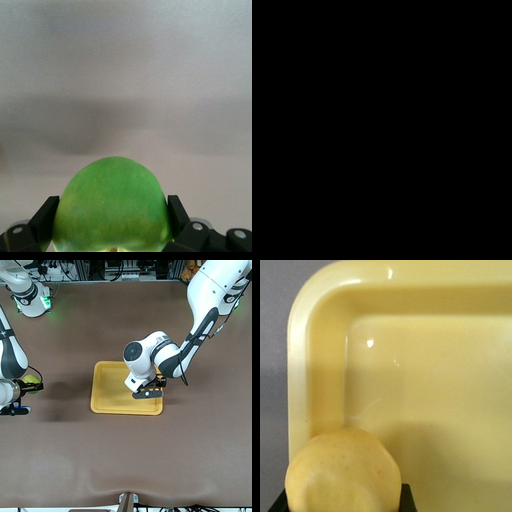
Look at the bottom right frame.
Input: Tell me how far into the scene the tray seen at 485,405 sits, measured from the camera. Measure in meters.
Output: 0.171m
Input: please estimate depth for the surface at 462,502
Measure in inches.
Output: 7.1in
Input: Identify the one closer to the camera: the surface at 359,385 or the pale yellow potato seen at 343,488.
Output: The pale yellow potato seen at 343,488
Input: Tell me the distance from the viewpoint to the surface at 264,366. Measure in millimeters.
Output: 202mm
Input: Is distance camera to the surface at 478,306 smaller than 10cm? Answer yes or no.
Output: No
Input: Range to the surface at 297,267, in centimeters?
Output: 19.0cm
